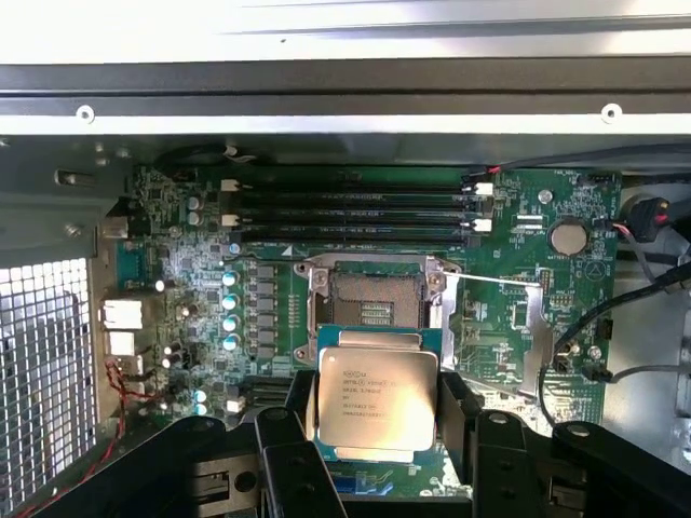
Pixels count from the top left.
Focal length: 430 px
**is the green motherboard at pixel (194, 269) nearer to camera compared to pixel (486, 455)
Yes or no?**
no

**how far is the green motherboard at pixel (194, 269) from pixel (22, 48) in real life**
~17.5cm

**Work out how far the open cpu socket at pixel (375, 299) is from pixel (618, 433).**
~18.9cm

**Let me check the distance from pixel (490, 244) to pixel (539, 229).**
~3.0cm

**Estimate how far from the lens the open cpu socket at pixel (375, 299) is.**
~26.4cm

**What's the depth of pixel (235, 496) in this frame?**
~9.7cm

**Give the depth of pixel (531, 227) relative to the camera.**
~25.9cm

